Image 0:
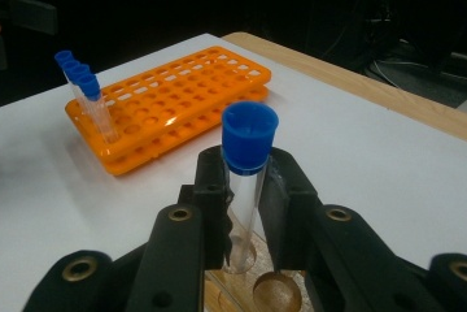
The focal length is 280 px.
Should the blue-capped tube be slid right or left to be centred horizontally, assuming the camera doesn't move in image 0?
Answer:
right
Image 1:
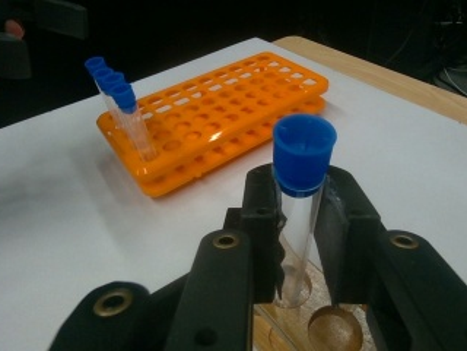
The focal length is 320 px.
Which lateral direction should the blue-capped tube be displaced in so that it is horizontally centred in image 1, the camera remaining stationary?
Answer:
right
